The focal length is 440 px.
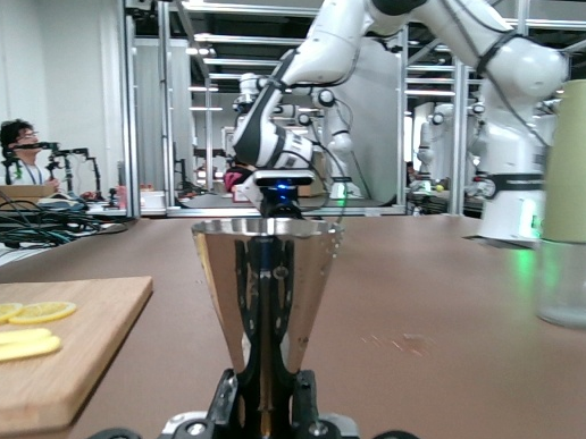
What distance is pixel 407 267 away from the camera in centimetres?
71.4

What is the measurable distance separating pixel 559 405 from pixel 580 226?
20.3 cm

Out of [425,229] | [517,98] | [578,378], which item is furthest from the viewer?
[425,229]

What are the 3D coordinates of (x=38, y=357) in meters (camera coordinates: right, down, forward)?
(-0.182, 0.099, 0.311)

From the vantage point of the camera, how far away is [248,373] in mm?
130

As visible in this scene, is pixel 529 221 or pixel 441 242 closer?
pixel 529 221

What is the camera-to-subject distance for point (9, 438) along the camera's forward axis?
245 mm

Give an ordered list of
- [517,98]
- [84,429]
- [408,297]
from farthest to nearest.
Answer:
1. [517,98]
2. [408,297]
3. [84,429]

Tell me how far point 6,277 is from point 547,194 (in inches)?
28.81

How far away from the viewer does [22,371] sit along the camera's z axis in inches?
11.43

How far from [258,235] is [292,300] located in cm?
2.1

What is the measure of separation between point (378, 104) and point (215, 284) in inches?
106.72

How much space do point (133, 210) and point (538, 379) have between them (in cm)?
144.2

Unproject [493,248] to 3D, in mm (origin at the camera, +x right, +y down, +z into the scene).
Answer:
(409, 60, 890)

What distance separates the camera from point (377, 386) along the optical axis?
0.996 feet

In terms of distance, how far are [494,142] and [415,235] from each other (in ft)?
0.958

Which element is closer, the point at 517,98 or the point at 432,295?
the point at 432,295

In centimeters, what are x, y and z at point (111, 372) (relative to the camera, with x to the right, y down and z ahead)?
(-13.6, 11.6, 32.8)

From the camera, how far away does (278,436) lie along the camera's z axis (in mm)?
135

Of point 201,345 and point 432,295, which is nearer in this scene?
point 201,345

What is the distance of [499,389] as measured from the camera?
0.296 m

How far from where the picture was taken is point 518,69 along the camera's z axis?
33.50 inches

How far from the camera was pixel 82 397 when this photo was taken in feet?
0.907
